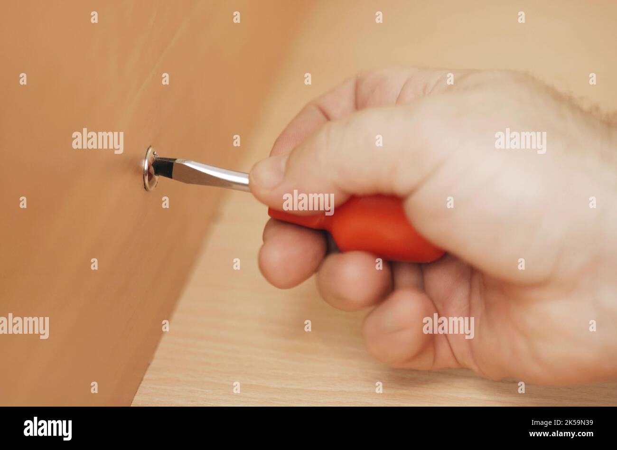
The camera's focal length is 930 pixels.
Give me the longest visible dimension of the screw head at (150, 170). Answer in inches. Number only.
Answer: 0.7
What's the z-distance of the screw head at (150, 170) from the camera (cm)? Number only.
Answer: 37.5
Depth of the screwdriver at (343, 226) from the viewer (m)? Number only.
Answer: 0.376
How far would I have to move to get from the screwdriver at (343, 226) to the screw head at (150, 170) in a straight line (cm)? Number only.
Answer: 8.1
